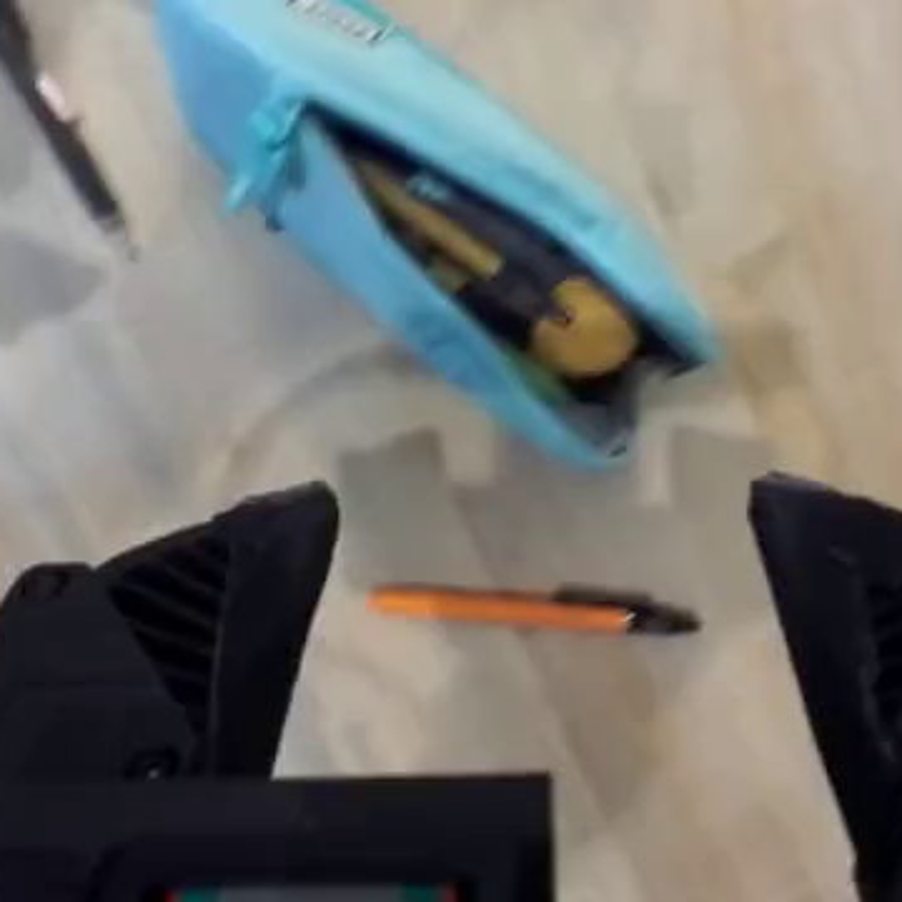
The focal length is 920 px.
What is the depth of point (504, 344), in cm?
36.8
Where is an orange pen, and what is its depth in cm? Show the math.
Location: (532, 610)
Edge pixels: (366, 598), (694, 615)
Span in the image = √((694 - 366)² + (615 - 598)²) = 328 px
True span ≈ 14.7 cm
Distance = focal length × true span / span in the image = 920 × 14.7 / 328 = 41.2 cm
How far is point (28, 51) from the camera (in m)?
0.36
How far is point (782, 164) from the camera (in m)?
0.39
